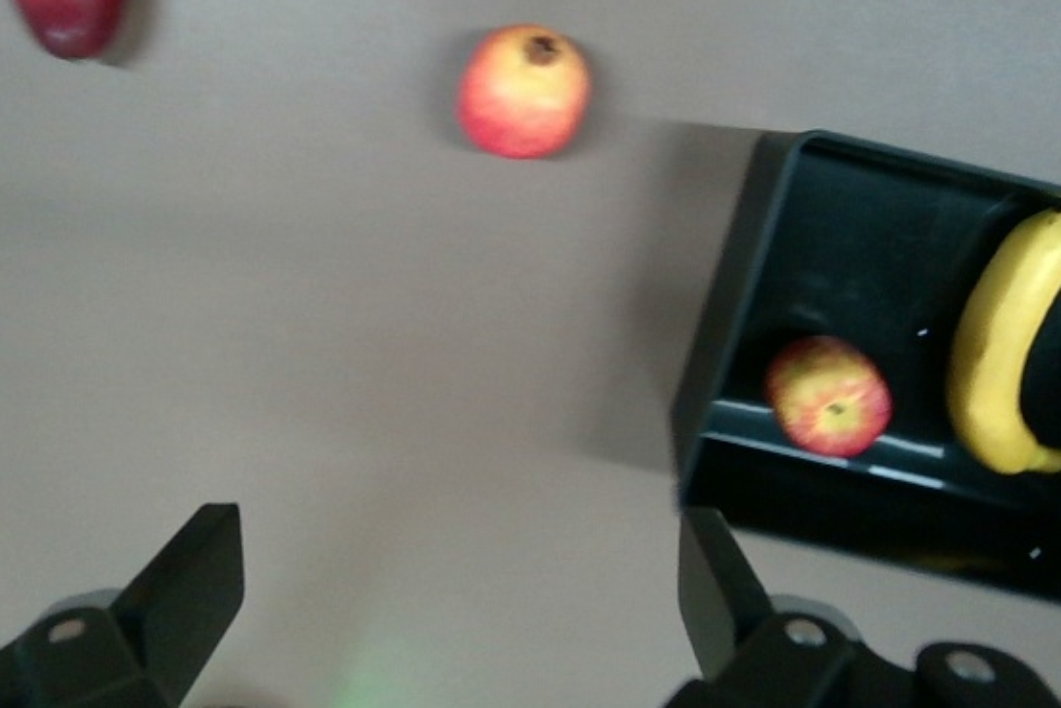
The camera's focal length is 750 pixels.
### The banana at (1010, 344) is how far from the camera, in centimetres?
46.8

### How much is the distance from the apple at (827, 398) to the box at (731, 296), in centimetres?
9.4

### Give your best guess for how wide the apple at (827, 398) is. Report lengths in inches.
3.1

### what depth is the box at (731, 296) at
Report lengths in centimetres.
44.0

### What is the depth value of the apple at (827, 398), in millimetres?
459

